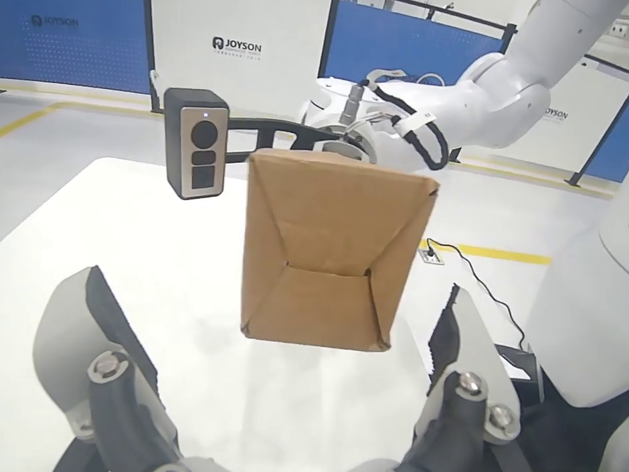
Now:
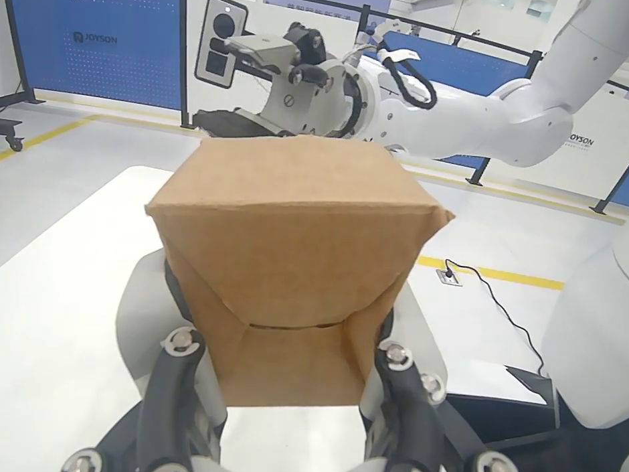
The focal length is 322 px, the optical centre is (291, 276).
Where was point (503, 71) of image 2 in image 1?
[478, 45]
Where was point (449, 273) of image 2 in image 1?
[431, 252]
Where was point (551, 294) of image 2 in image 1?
[532, 269]
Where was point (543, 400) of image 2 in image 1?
[526, 375]
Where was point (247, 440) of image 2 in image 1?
[238, 447]
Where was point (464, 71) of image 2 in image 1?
[438, 46]
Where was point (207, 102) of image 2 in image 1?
[178, 85]
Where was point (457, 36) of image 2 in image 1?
[431, 10]
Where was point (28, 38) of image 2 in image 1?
out of view
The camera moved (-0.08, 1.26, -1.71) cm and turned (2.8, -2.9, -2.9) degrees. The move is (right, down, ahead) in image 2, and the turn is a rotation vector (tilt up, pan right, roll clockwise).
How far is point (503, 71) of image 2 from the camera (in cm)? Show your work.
In image 1: (478, 45)
Lens distortion: too large to triangulate
Depth by eye ≈ 253.0 cm
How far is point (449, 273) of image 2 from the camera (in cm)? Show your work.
In image 1: (431, 252)
Lens distortion: small
Without the rotation = (431, 252) rotated by (-2.8, 2.9, 2.9) degrees = (451, 275)
Disparity in x = 451 - 449 = 2 px, too small to triangulate
Depth by eye ≈ 179.1 cm
